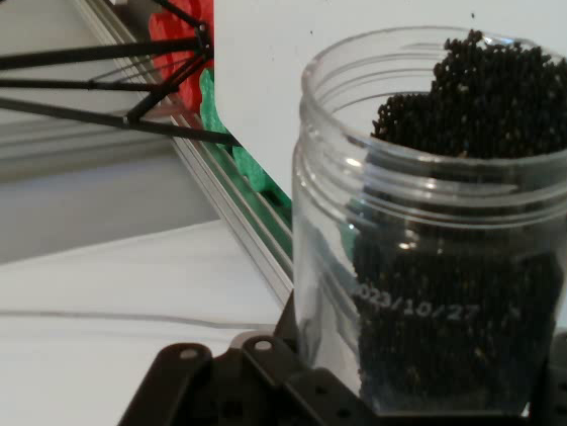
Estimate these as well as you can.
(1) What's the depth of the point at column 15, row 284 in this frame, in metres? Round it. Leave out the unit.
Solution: 0.82
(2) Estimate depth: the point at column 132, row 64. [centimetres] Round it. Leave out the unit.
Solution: 122
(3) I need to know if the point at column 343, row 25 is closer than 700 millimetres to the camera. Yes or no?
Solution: yes
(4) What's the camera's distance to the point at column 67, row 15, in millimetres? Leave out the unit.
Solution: 1721
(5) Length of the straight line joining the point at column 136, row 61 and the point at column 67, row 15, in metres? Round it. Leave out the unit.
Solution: 0.62
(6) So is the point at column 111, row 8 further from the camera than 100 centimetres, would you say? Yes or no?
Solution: yes
